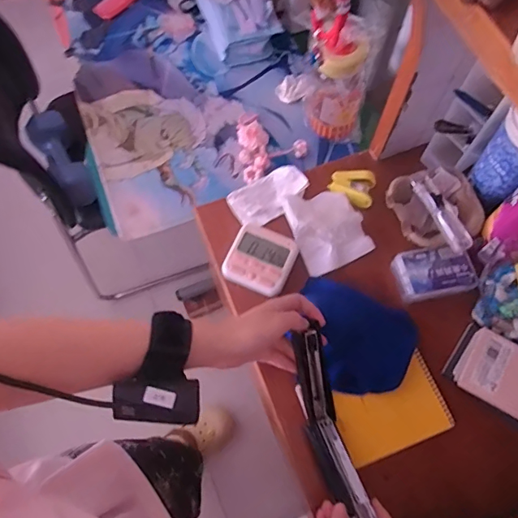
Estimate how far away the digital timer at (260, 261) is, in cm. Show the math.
Endpoints: (231, 246), (291, 272)
Real span ≈ 8.2 cm
Span in pixels = √((291 − 231)² + (272 − 246)²) = 65 px
Focal length ≈ 460 px
Distance from the camera = focal length × real span / span in pixels = 460 × 8.2 / 65 = 58.0 cm
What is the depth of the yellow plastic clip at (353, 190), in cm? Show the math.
Endpoints: (327, 185), (375, 185)
Real span ≈ 6.4 cm
Span in pixels = 375 − 327 = 48 px
Distance from the camera = focal length × real span / span in pixels = 460 × 6.4 / 48 = 61.3 cm
